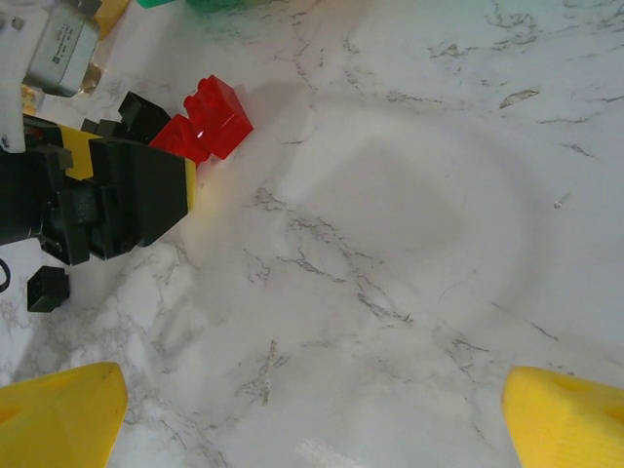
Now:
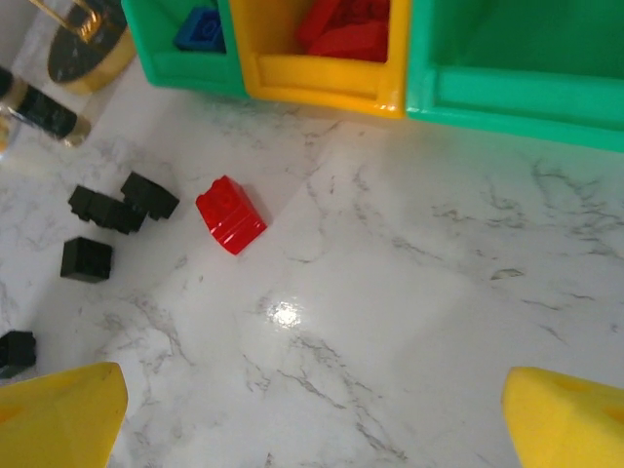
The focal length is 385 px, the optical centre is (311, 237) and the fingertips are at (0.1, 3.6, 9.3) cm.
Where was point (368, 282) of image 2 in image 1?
[363, 146]
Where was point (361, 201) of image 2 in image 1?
[351, 65]
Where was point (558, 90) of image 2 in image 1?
out of view
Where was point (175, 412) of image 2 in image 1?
[185, 317]
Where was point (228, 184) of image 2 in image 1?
[213, 82]
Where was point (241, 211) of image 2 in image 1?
[227, 108]
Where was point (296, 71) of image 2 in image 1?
out of view
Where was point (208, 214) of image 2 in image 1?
[195, 114]
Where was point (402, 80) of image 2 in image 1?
out of view
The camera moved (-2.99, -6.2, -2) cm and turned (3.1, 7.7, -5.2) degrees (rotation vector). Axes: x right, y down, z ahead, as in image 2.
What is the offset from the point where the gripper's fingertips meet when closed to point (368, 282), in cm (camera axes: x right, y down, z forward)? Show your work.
In image 1: (363, 146)
Lens distortion: small
Without the rotation = (363, 146) rotated by (-3.1, -7.7, 5.2) degrees = (318, 171)
Parallax in y = 171 - 282 = -111 px
Pixels from centre = 171 - 237 = -66 px
Depth = (focal length * move down - pixels from centre * move ahead) / parallax = (385 * (-6.2) - (-66) * (-2)) / (-111) = (-2387 - 132) / (-111) = -2519 / (-111) = 22.7 cm
Right of the camera = (x - centre x) * depth / focal length = (368 - 311) * 22.7 / 385 = 3.4 cm
Down from the camera = (y - centre y) * depth / focal length = (282 - 237) * 22.7 / 385 = 2.7 cm
From the fingertips = (right, down, depth) - fingertips = (3.4, 2.7, 22.7) - (0.1, 3.6, 9.3) = (3.3, -0.9, 13.4) cm
Between the fingers? no
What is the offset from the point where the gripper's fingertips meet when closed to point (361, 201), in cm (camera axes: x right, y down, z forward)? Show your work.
In image 1: (351, 65)
Lens distortion: small
Without the rotation = (351, 65) rotated by (-3.1, -7.7, 5.2) degrees = (313, 92)
Parallax in y = 92 - 201 = -109 px
Pixels from centre = 92 - 237 = -145 px
Depth = (focal length * move down - pixels from centre * move ahead) / parallax = (385 * (-6.2) - (-145) * (-2)) / (-109) = (-2387 - 290) / (-109) = -2677 / (-109) = 24.6 cm
Right of the camera = (x - centre x) * depth / focal length = (361 - 311) * 24.6 / 385 = 3.2 cm
Down from the camera = (y - centre y) * depth / focal length = (201 - 237) * 24.6 / 385 = -2.3 cm
From the fingertips = (right, down, depth) - fingertips = (3.2, -2.3, 24.6) - (0.1, 3.6, 9.3) = (3.1, -5.9, 15.3) cm
Between the fingers? no
